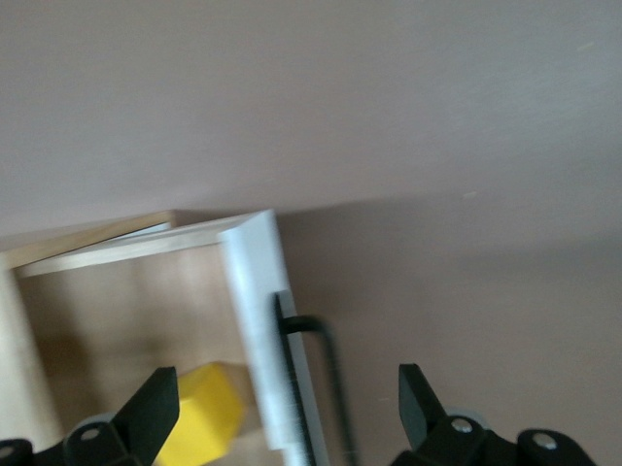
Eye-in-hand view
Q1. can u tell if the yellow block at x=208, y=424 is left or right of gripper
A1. Left

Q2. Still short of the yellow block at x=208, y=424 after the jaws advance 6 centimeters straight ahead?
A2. Yes

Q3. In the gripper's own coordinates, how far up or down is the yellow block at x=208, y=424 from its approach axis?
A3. Down: 8.3 centimeters

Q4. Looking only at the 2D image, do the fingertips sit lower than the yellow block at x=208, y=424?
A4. No

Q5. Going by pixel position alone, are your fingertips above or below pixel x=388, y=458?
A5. Above

